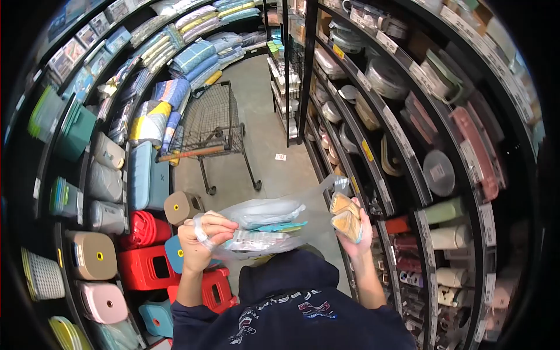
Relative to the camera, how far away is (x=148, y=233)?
112.5 centimetres

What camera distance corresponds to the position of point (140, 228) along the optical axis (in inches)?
42.42

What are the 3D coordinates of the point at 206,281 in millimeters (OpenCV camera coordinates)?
(-516, 726, 1093)

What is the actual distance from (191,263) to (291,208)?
0.439 metres

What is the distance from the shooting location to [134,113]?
1344mm

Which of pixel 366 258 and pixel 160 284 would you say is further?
pixel 160 284

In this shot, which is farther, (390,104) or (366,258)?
(390,104)

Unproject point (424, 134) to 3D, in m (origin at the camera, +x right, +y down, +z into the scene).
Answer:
(0.462, -0.150, 0.405)

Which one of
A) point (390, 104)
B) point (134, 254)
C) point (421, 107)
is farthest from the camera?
point (134, 254)

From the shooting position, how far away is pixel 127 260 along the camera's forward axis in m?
0.853

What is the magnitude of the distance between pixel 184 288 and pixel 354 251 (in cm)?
39.2

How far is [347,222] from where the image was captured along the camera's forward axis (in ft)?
1.099

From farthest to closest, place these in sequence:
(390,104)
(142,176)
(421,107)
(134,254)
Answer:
(142,176) → (134,254) → (390,104) → (421,107)

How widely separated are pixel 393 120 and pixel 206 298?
4.631 ft

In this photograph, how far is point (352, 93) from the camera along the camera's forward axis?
29.86 inches

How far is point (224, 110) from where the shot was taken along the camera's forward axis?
1599mm

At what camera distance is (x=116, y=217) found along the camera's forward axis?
2.925ft

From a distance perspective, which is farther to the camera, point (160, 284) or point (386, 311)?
point (160, 284)

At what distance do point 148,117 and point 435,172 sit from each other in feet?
7.294

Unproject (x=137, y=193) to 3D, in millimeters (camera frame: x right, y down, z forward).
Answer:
(-1216, 103, 1211)

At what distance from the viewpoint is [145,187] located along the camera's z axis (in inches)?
48.22

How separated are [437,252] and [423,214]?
0.146 meters

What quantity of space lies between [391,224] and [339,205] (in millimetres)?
480
